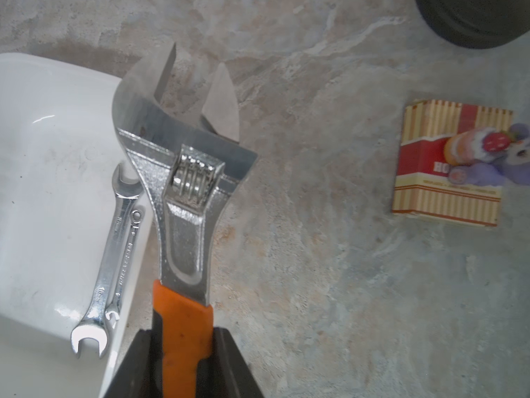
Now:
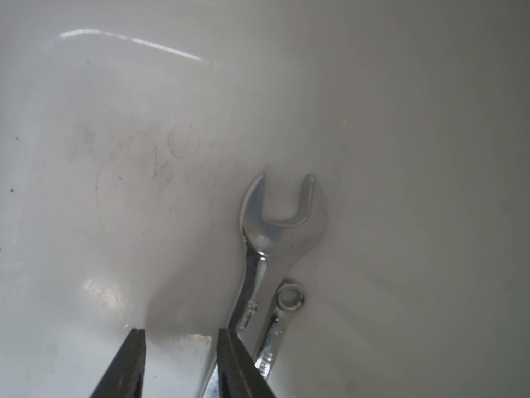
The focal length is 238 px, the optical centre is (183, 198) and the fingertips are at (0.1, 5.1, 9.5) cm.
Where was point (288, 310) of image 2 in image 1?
[137, 222]
